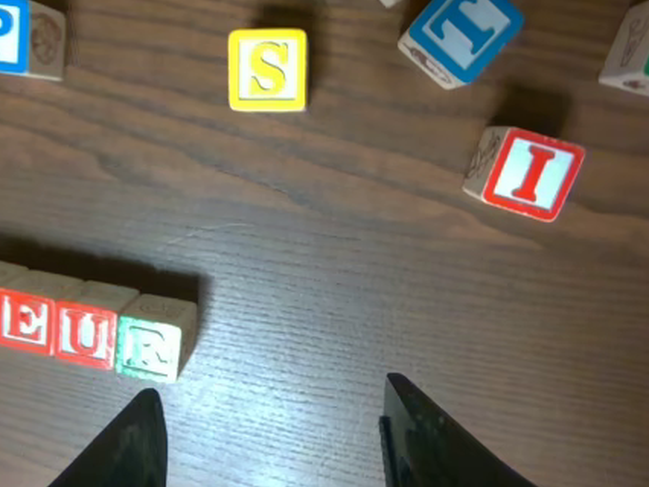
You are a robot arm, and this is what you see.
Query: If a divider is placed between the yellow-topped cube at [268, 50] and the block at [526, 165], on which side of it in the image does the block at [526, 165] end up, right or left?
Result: Right
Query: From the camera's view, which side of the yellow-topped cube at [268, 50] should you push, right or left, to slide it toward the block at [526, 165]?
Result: Left
